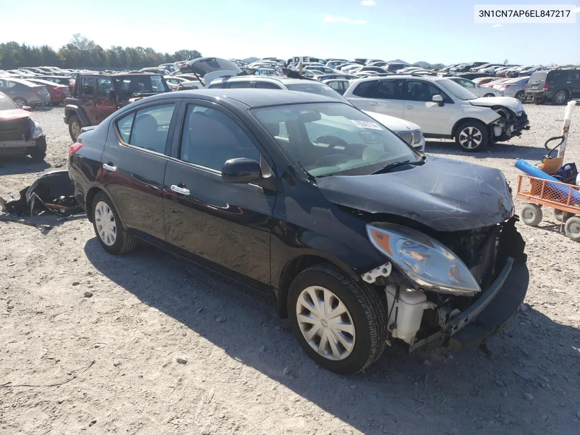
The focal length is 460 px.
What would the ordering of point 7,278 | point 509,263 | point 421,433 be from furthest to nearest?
point 7,278 → point 509,263 → point 421,433

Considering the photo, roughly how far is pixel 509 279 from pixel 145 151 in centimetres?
321

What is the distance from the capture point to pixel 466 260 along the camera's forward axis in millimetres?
2855

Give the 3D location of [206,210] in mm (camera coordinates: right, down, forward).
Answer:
(-652, -55, 3615)

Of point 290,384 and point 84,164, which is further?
point 84,164

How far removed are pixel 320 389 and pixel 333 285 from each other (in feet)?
2.30

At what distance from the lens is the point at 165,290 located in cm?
430

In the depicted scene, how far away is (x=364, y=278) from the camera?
8.80ft

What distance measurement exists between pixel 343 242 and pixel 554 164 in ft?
14.9

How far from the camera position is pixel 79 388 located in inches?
118

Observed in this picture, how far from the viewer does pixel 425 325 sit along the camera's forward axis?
2.79 m

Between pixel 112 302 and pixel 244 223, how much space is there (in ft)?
5.31

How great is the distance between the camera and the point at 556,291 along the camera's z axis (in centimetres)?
412

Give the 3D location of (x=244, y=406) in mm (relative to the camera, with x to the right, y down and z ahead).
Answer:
(-276, 1154, 2834)

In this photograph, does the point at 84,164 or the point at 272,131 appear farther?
the point at 84,164

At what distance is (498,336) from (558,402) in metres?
0.71

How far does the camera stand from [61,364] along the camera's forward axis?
10.7 feet

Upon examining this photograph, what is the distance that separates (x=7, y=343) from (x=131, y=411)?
1390 millimetres

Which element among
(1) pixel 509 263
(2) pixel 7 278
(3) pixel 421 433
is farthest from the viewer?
(2) pixel 7 278

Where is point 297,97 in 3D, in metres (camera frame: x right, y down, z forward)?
(0.07, -1.05, 4.05)

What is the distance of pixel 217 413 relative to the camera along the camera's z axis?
278 cm

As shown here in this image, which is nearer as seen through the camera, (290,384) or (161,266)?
(290,384)

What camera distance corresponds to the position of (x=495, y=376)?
3.06 metres
